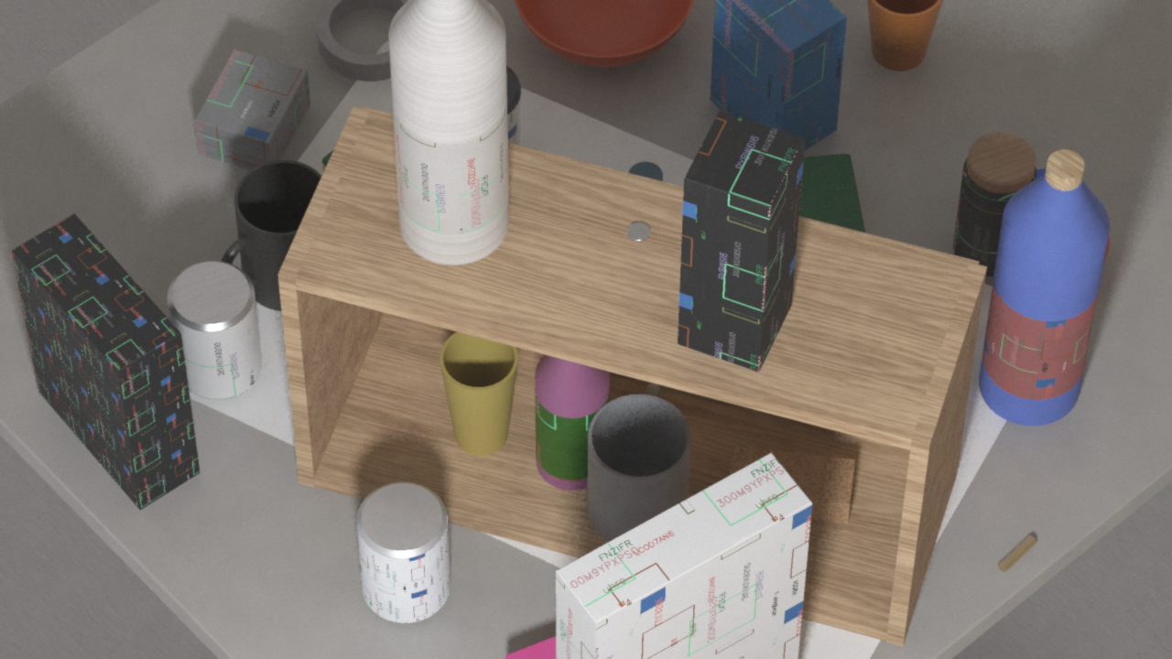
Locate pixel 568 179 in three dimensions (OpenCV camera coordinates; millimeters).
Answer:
(-14, -120, 3210)

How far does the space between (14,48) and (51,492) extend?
24.48 inches

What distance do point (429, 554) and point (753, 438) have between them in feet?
1.081

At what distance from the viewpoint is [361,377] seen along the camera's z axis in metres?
3.444

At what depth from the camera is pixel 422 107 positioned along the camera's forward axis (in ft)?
9.856

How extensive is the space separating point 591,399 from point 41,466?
0.495m

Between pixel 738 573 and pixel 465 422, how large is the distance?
1.285ft

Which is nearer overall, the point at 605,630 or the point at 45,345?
the point at 605,630

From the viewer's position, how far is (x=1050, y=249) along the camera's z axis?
3240 mm

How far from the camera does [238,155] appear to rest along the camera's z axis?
358.2 cm

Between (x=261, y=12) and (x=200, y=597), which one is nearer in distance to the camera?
(x=200, y=597)

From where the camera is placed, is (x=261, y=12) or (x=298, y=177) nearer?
(x=298, y=177)

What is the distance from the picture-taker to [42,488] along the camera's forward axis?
4.279m

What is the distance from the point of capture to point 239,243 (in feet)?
11.236

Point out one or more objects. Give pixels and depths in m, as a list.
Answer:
- cup [479, 391]: 3.301 m
- box [107, 361]: 3.223 m

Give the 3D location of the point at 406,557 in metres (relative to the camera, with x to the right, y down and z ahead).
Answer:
(-0.145, 0.185, 3.232)

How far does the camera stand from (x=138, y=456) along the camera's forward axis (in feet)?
10.898

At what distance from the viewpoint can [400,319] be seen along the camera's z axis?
347.8cm
